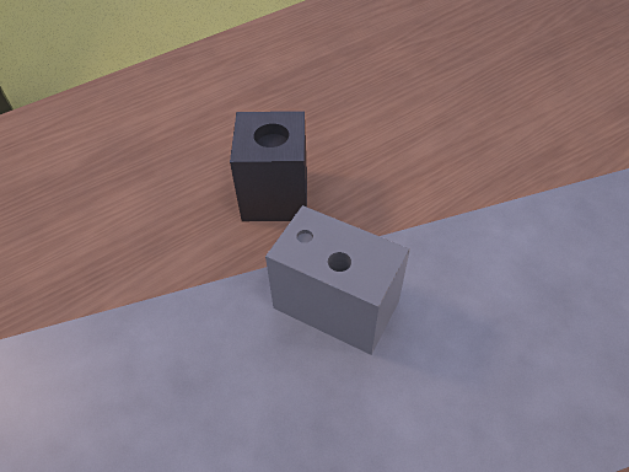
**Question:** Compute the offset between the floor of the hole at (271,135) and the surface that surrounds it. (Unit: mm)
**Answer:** 12 millimetres

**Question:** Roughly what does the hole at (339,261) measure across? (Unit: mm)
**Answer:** 17 millimetres

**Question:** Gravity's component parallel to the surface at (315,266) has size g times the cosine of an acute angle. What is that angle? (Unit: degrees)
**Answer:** 90°

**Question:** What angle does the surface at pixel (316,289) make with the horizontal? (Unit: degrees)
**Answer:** 90°

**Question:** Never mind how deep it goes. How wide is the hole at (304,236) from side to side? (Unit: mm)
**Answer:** 12 millimetres

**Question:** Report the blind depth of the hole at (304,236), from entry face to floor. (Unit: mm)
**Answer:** 4 millimetres

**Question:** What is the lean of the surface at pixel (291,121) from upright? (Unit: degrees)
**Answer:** 89°

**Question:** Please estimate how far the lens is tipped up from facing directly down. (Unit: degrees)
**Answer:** 38°

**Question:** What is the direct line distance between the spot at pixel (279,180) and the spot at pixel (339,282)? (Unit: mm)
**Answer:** 127 millimetres

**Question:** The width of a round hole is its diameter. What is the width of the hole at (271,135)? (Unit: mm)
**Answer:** 30 millimetres

